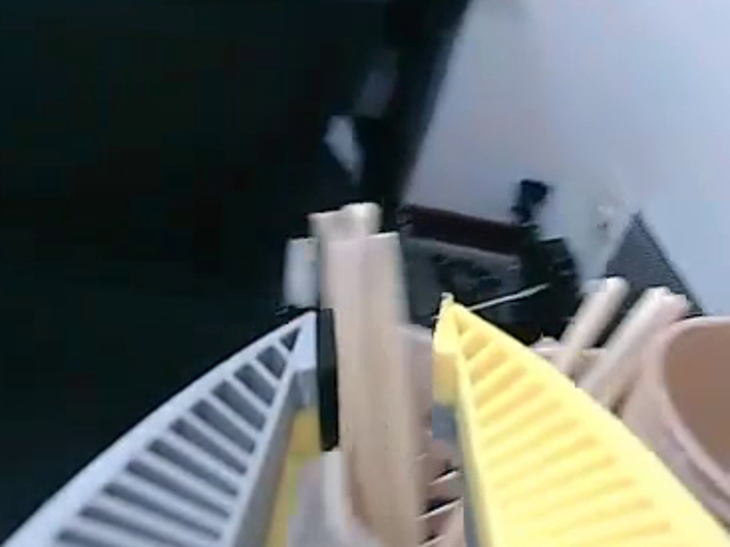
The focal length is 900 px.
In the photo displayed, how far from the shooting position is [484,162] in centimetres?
167.4

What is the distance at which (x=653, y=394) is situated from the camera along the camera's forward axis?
20.8 centimetres

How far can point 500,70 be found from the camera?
1574 millimetres

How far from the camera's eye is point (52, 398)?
0.385 m

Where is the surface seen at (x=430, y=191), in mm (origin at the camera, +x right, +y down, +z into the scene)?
(126, -156, 1724)

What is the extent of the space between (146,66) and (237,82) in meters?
0.038

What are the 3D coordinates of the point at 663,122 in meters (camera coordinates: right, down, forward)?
(0.436, -0.220, 1.296)

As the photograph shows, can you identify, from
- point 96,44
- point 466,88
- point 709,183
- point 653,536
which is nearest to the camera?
point 653,536

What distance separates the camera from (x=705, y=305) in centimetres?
117.9

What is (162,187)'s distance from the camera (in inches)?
16.47

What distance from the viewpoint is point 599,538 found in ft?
0.291

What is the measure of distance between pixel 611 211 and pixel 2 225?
115.4 cm

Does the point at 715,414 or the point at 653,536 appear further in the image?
the point at 715,414

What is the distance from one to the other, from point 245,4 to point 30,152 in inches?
4.58

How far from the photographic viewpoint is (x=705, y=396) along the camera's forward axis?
24.1cm

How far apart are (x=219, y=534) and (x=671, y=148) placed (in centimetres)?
128.3

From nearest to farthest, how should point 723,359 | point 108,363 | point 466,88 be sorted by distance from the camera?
point 723,359, point 108,363, point 466,88

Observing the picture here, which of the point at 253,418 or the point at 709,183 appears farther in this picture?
the point at 709,183

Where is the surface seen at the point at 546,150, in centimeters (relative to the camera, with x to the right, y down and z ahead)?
(32.9, -22.3, 162.1)

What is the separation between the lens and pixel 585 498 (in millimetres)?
94

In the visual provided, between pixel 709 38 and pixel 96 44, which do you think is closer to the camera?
pixel 96 44

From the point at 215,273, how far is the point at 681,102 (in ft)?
3.192
